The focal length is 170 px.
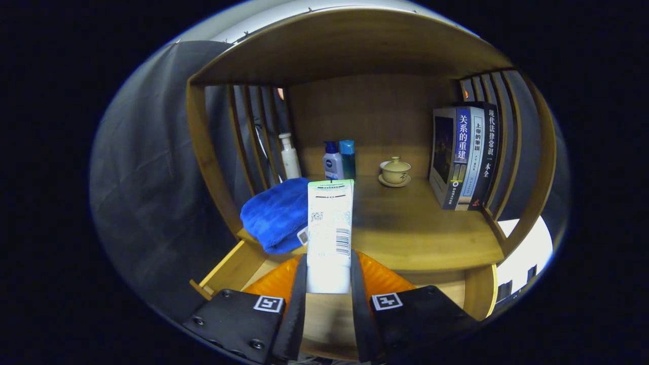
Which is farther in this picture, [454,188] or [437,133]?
[437,133]

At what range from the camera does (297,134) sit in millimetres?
580

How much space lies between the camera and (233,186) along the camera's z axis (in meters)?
1.042

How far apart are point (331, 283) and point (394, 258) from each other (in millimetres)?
170

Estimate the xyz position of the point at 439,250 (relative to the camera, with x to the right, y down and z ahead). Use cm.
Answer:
(19.4, 12.3, 22.2)

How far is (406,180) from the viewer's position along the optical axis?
457mm

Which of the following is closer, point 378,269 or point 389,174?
point 378,269

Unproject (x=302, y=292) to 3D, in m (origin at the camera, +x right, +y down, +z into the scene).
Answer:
(-0.015, 0.070, 0.078)

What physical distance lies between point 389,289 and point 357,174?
1.754 feet

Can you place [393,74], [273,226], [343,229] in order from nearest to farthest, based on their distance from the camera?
[343,229], [273,226], [393,74]

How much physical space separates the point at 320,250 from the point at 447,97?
0.576 m

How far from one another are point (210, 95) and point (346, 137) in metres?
1.024

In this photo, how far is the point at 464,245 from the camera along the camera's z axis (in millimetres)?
211

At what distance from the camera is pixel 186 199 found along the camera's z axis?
66.9 cm

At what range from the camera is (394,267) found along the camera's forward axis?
0.714 feet

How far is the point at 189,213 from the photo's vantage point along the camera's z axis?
682mm

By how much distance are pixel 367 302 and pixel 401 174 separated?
0.423 metres

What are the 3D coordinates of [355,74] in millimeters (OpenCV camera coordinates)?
(85, -408, 392)

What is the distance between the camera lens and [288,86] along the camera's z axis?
18.48 inches

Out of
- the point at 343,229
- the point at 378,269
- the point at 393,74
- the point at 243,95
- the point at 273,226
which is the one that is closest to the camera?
the point at 378,269

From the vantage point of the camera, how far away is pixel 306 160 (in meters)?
0.632

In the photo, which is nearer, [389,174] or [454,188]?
[454,188]

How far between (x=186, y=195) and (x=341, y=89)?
0.949 m
